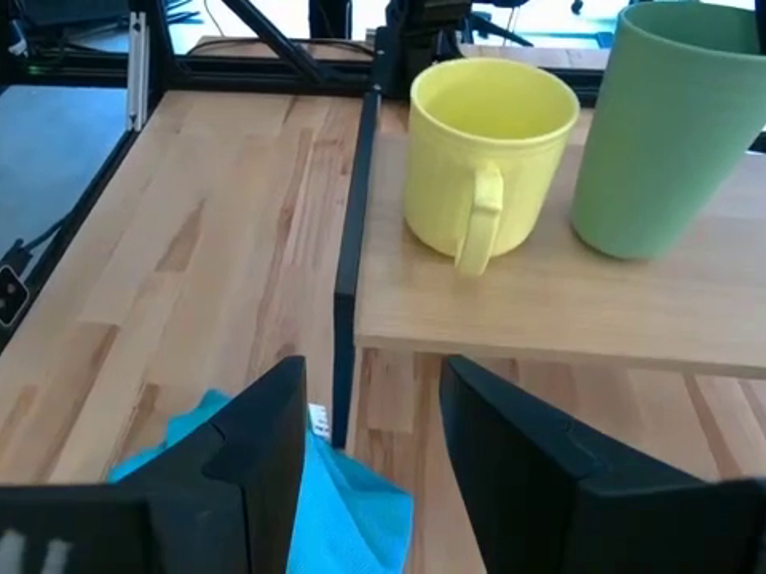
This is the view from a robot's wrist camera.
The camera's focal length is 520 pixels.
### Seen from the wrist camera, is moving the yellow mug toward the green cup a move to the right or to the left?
right

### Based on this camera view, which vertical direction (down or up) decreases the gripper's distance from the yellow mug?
up

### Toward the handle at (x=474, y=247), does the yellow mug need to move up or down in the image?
down

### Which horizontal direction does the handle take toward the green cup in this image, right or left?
right

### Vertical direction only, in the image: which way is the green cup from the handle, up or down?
up

